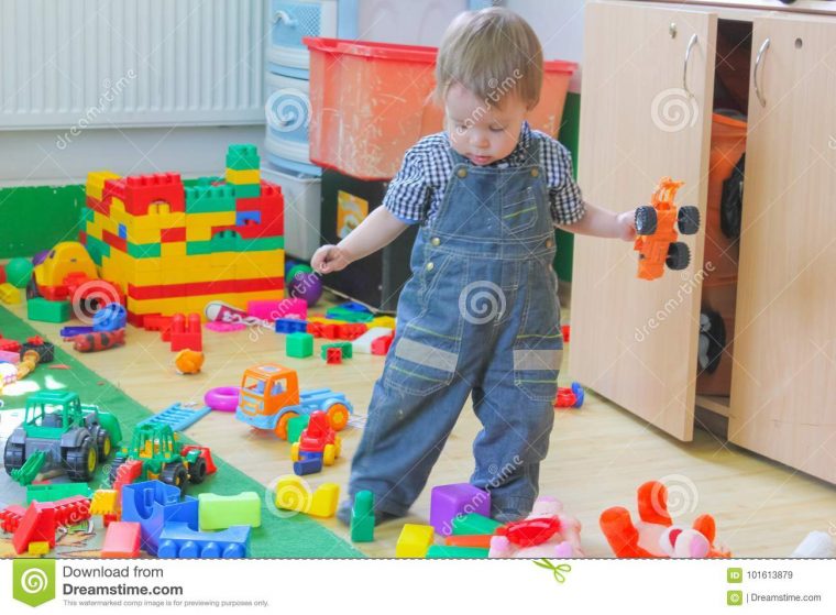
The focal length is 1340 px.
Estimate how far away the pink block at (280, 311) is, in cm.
266.2
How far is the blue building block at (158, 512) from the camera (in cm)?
155.0
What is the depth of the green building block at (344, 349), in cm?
240.6
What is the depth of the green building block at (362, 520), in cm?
158.6
